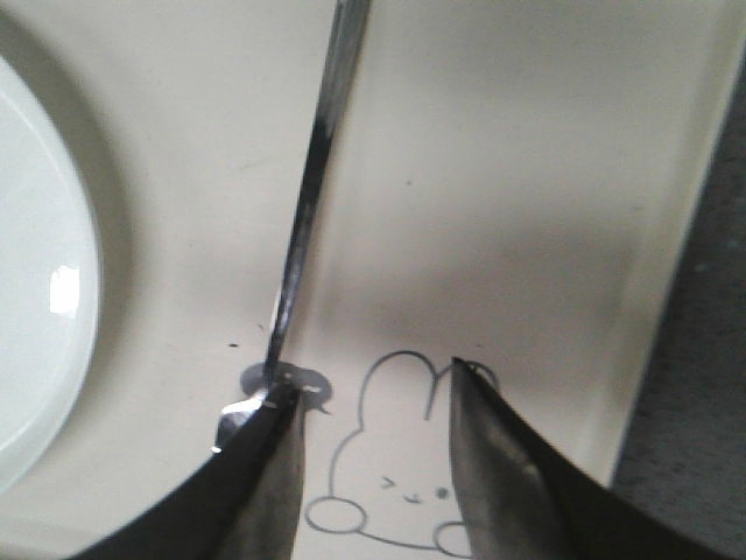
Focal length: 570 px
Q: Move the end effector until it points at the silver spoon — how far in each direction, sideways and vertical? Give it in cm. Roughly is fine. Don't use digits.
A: Left one centimetre, up six centimetres.
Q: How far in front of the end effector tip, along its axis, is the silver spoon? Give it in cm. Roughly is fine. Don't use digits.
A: Nine centimetres.
